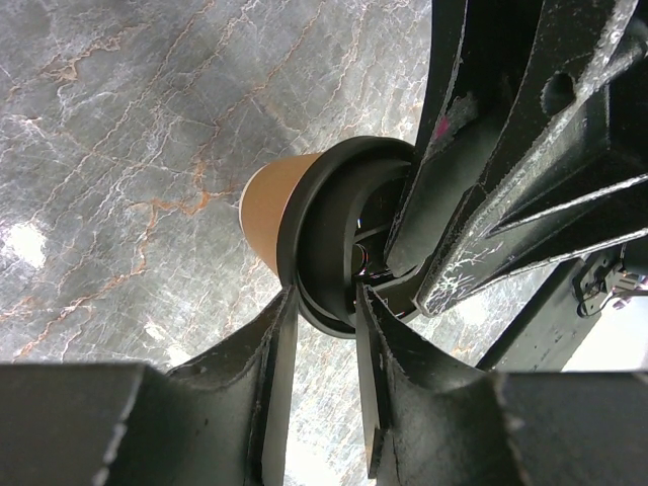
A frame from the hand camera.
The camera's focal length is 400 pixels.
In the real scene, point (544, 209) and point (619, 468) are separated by 10.3 cm, point to point.
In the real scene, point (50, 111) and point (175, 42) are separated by 6.7 cm, point to point.
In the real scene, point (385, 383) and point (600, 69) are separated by 8.0 cm, point to point.
